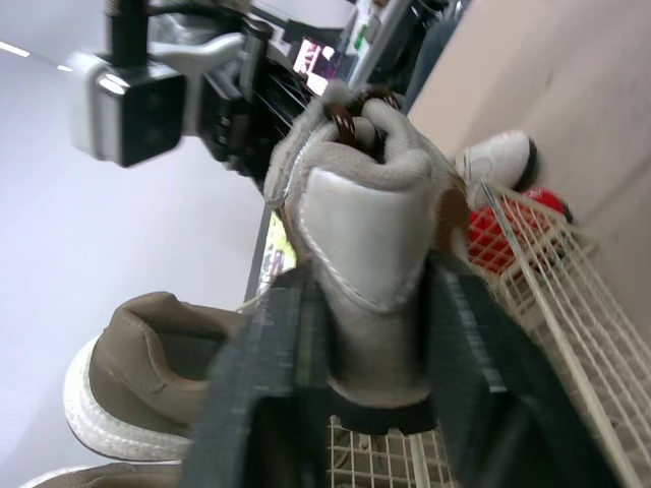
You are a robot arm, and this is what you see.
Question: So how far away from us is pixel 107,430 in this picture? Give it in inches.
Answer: Around 9.3 inches

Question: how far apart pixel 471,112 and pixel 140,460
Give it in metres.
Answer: Around 0.487 metres

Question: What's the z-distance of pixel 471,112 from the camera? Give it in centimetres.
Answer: Around 50.1 centimetres

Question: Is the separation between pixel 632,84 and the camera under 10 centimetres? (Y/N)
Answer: N

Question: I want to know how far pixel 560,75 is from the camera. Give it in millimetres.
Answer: Around 376 millimetres

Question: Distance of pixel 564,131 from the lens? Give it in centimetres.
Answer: Around 35.0 centimetres

